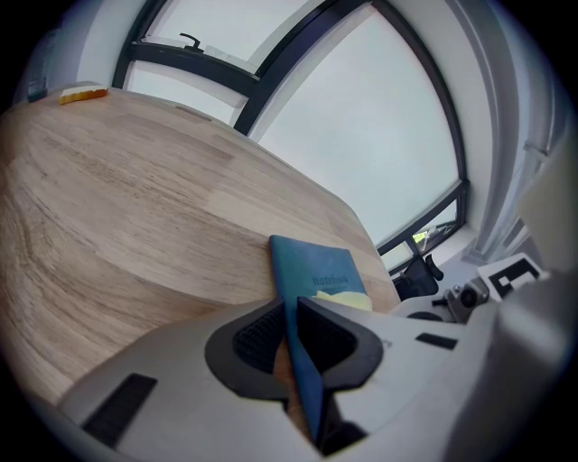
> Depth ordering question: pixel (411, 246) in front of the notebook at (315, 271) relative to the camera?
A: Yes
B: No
B
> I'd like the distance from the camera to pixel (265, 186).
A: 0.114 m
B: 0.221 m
B
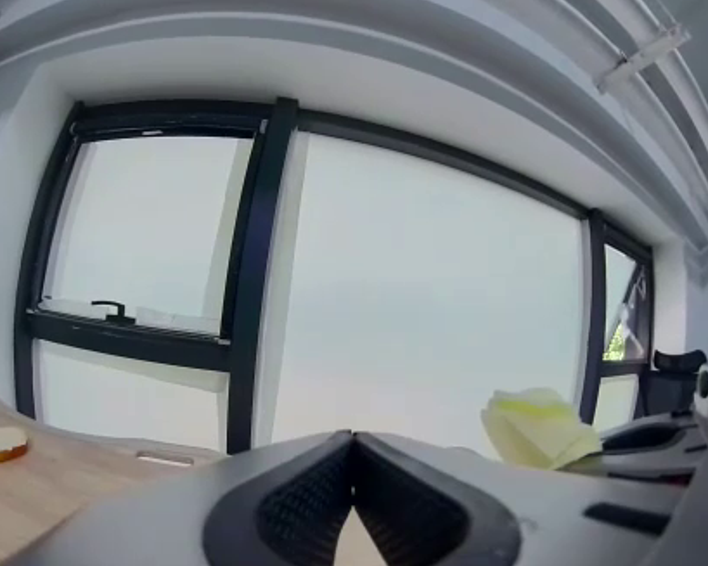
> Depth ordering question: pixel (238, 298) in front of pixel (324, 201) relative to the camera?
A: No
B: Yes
B
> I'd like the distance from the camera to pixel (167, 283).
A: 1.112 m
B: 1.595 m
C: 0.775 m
C
